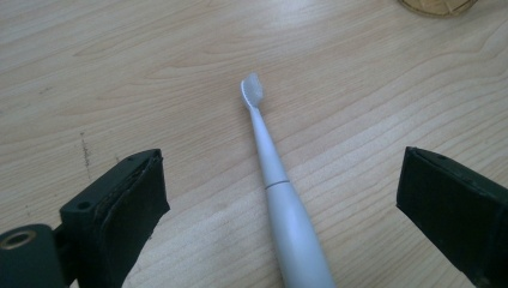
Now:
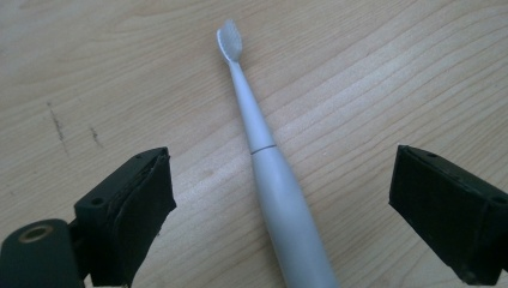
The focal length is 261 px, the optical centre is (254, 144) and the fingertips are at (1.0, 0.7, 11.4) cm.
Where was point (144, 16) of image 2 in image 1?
[178, 67]
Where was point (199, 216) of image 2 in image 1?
[209, 249]
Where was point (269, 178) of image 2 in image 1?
[282, 210]
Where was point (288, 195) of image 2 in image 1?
[299, 225]
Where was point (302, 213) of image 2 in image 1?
[312, 241]
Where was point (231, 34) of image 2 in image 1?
[254, 84]
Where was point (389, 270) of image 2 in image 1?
out of view
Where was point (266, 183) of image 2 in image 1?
[279, 214]
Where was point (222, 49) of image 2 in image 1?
[244, 96]
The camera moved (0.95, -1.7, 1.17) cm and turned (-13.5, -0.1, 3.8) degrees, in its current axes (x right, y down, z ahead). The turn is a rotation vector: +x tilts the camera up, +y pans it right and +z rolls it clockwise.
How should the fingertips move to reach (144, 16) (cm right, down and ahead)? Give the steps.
In image 1: (178, 67)
Lens distortion: small
With the camera's turn undone = (178, 67) rotated by (13.5, 0.1, -3.8) degrees = (163, 0)
Shift in x = 163 - 144 = 19 px
Pixels from centre = 163 - 254 = -91 px
Depth = (focal length * move right - pixels from centre * move ahead) / shift = (261 * 0.95 - (-91) * 1.17) / 19 = (247.95 - (-106.47)) / 19 = 354.42 / 19 = 18.7 cm
Right of the camera = (x - centre x) * depth / focal length = (144 - 254) * 18.7 / 261 = -7.9 cm
Down from the camera = (y - centre y) * depth / focal length = (16 - 144) * 18.7 / 261 = -9.2 cm
Offset = (right, down, depth) - fingertips = (-7.9, -9.2, 18.7) - (1.0, 0.7, 11.4) = (-8.9, -9.9, 7.3) cm
Would the fingertips close on that exact spot? no
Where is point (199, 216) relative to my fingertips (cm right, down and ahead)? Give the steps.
In image 1: (209, 249)
Lens distortion: small
With the camera's turn undone = (209, 249) rotated by (13.5, 0.1, -3.8) degrees = (217, 185)
Shift in y = 185 - 216 = -31 px
Pixels from centre = 185 - 144 = 41 px
Depth = (focal length * move down - pixels from centre * move ahead) / shift = (261 * (-1.7) - 41 * 1.17) / (-31) = (-443.7 - 47.97) / (-31) = -491.67 / (-31) = 15.9 cm
Right of the camera = (x - centre x) * depth / focal length = (199 - 254) * 15.9 / 261 = -3.4 cm
Down from the camera = (y - centre y) * depth / focal length = (216 - 144) * 15.9 / 261 = 4.4 cm
Offset = (right, down, depth) - fingertips = (-3.4, 4.4, 15.9) - (1.0, 0.7, 11.4) = (-4.4, 3.7, 4.5) cm
Would the fingertips close on that exact spot? no
